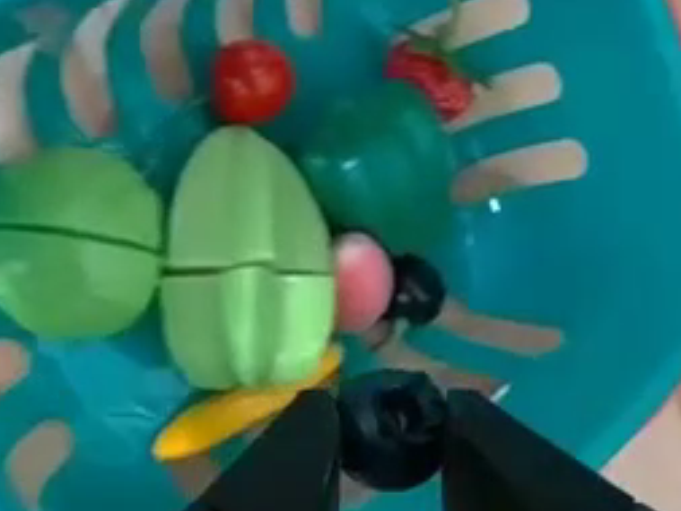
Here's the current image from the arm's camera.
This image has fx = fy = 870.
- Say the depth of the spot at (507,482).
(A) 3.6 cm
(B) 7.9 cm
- B
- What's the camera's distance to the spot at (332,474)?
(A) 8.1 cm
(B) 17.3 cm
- A
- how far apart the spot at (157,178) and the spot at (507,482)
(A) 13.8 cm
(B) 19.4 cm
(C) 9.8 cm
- B
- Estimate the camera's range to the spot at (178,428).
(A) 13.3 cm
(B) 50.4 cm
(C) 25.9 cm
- C
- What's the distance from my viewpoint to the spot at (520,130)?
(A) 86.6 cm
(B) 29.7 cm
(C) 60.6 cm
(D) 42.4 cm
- B
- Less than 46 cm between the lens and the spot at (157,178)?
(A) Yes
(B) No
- A
